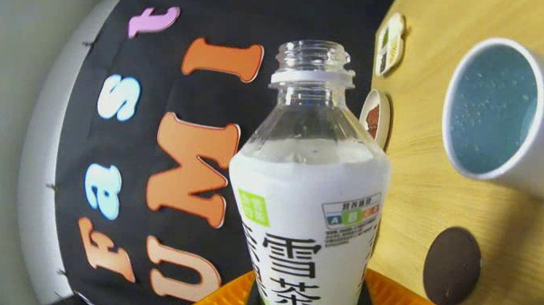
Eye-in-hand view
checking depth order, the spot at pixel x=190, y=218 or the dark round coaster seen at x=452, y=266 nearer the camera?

dark round coaster seen at x=452, y=266

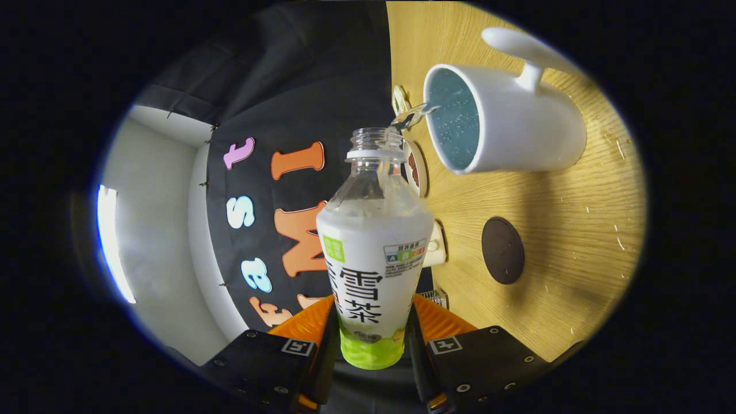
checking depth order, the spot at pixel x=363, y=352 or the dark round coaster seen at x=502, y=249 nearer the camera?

spot at pixel x=363, y=352

